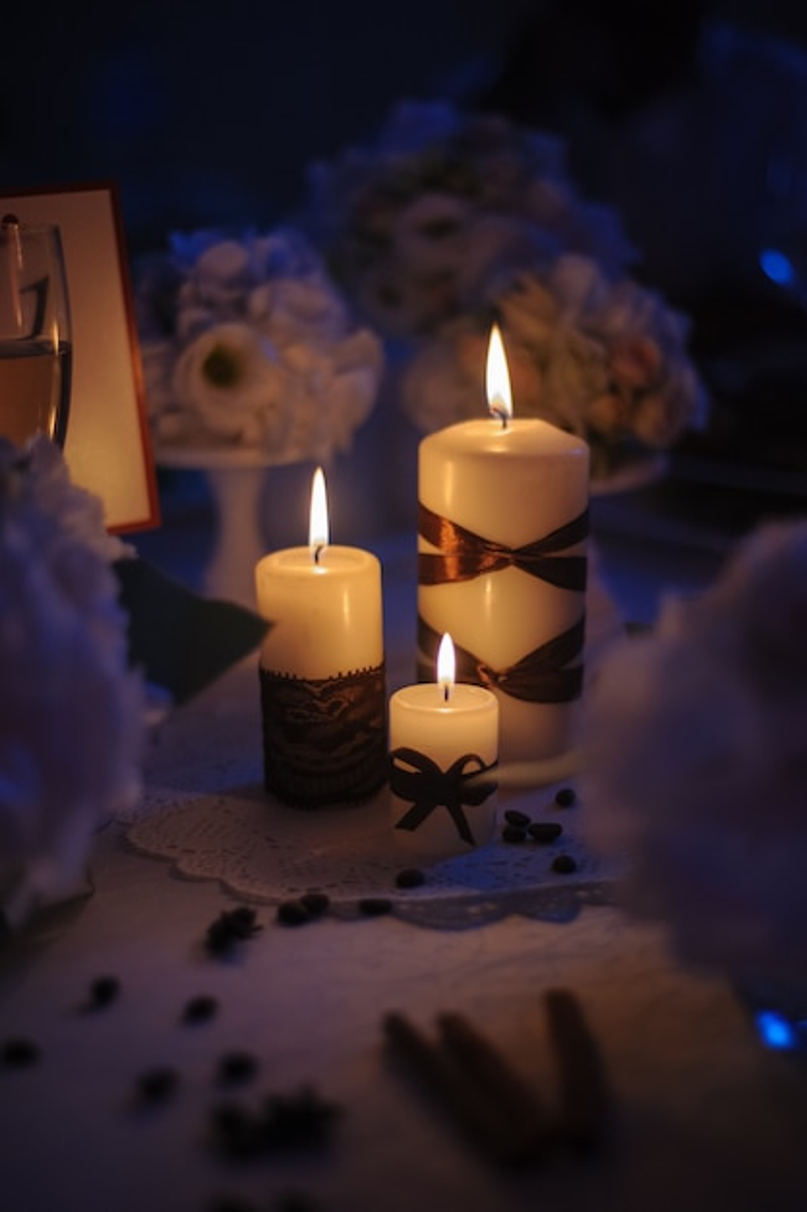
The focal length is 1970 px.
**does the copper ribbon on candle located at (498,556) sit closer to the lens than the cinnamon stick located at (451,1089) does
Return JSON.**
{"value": false}

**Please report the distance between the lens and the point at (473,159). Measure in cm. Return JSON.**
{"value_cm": 114.4}

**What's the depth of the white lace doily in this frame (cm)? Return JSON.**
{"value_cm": 80.8}

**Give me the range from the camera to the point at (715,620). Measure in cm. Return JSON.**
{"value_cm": 64.1}

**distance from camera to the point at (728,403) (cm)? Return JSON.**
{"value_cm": 121.7}

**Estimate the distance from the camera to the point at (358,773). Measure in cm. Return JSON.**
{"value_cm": 83.7}

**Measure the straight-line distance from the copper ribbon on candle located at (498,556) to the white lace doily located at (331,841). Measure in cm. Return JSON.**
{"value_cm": 14.5}

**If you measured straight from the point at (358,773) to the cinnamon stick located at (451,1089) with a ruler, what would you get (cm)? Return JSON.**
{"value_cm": 21.2}

